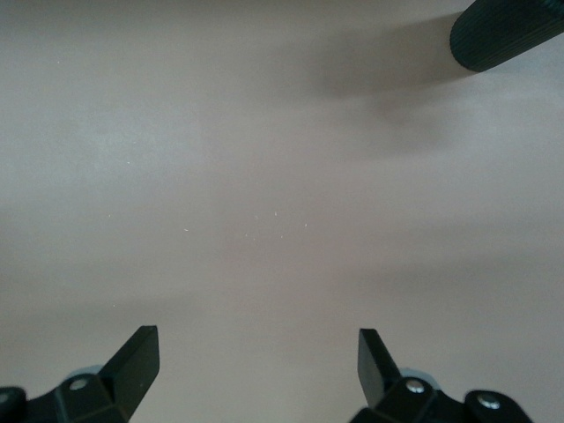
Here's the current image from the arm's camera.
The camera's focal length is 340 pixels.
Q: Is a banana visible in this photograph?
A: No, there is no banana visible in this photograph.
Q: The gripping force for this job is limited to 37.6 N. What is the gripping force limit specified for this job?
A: 37.6 N
Q: How far does the spot at pixel column 360, row 241 lie from the point of view of this shot in centimeters?
A: Around 56.5 centimeters.
Q: I need to know: is the spot at pixel column 484, row 350 nearer the camera than the black cylinder near column 507, row 35 is?
A: nope
Q: i need the depth for the spot at pixel column 135, row 217
Measure in centimeters.
A: I'd estimate 56.8 centimeters.
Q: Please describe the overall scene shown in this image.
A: The image shows a plain, pale surface with soft shadows and a few tiny light specks. Two black gripper fingers enter from the bottom edge, and a dark, rounded object with a textured side is partly visible in the upper right corner.
Q: Where along the depth axis is the spot at pixel column 520, row 280, counting from the camera in centimeters?
A: Depth: 56.7 centimeters.
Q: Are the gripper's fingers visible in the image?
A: Yes, both gripper fingers are visible in the image.
